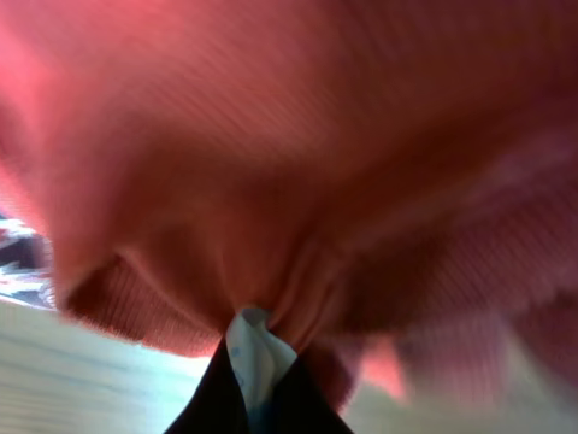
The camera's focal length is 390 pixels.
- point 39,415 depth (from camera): 0.149 m
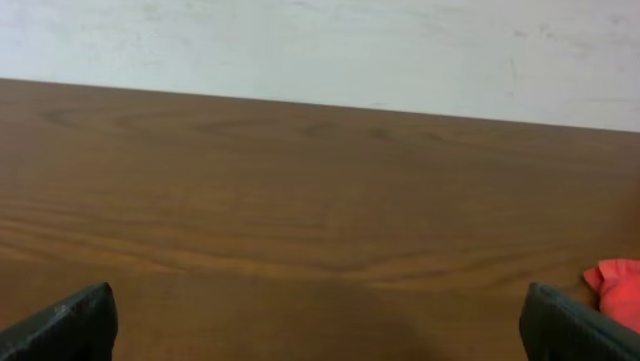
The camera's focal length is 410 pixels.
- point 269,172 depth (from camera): 0.445 m
